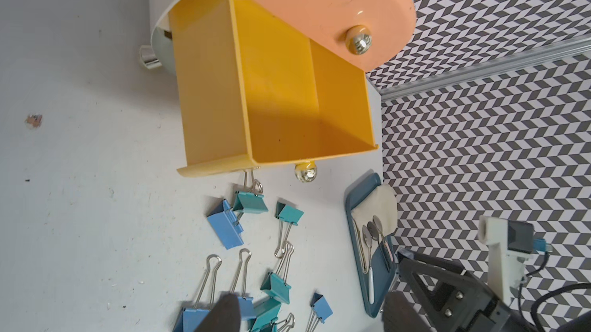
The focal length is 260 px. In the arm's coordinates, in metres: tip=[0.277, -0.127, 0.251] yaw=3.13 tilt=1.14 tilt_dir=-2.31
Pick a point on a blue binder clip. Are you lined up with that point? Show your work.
Blue binder clip: at (193, 315)
Spot straight below the gripper: (70, 260)
Error right in the image ≈ 0.118 m
Error up in the image ≈ -0.062 m
Image right, in the arm's axes = (cos(yaw), sin(yaw)) = (cos(3.13), sin(3.13)) = (-1.000, 0.012)
Image up, in the arm's axes = (-sin(yaw), cos(yaw)) = (-0.012, -1.000)
Move = error right · image right + error up · image up = 0.118 · (-1.000, 0.012) + (-0.062) · (-0.012, -1.000) = (-0.117, 0.063) m
New position = tip + move = (0.277, -0.127) + (-0.117, 0.063) = (0.160, -0.064) m
Distance to move = √((-0.117)² + 0.063²) = 0.133 m
Lined up (within 0.02 m)? 0.133 ≥ 0.02, so no
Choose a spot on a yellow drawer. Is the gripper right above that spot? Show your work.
Yellow drawer: at (275, 100)
Spot straight below the gripper: (70, 260)
Error right in the image ≈ 0.134 m
Error up in the image ≈ 0.159 m
Image right, in the arm's axes = (cos(yaw), sin(yaw)) = (cos(3.13), sin(3.13)) = (-1.000, 0.012)
Image up, in the arm's axes = (-sin(yaw), cos(yaw)) = (-0.012, -1.000)
Move = error right · image right + error up · image up = 0.134 · (-1.000, 0.012) + 0.159 · (-0.012, -1.000) = (-0.136, -0.157) m
New position = tip + move = (0.277, -0.127) + (-0.136, -0.157) = (0.141, -0.284) m
Distance to move = √((-0.136)² + (-0.157)²) = 0.208 m
Lined up (within 0.02 m)? 0.208 ≥ 0.02, so no
